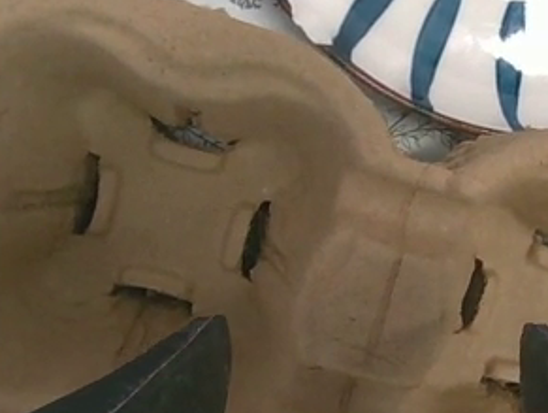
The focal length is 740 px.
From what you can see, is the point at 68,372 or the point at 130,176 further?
the point at 130,176

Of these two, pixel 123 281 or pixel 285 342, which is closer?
pixel 285 342

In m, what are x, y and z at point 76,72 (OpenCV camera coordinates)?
(-0.045, -0.030, 0.179)

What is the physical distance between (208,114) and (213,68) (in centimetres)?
1.8

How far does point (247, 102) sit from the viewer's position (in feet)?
0.540

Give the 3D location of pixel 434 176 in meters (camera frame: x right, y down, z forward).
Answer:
(0.036, -0.007, 0.165)

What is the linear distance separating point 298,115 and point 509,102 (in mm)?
81

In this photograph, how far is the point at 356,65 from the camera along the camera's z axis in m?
0.212

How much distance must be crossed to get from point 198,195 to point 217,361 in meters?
0.071

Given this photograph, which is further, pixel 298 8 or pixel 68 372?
pixel 298 8

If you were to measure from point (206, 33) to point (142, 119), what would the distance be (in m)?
0.050

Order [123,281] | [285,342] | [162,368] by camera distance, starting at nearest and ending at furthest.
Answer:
[162,368], [285,342], [123,281]

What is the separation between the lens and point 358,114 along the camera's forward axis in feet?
0.528

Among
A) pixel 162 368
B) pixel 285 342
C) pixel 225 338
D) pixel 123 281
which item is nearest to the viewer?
pixel 162 368

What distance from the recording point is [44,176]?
19.1 centimetres

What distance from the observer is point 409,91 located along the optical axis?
213 mm

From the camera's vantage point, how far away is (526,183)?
16.4 cm

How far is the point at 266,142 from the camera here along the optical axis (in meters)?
0.191

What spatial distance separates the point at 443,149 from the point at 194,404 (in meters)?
0.132

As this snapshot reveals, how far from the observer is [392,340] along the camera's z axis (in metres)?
0.169

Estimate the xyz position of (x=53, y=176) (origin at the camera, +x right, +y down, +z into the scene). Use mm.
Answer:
(-54, -7, 194)

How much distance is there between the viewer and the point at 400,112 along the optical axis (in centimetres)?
22.5

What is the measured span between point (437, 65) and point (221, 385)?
11.8 centimetres
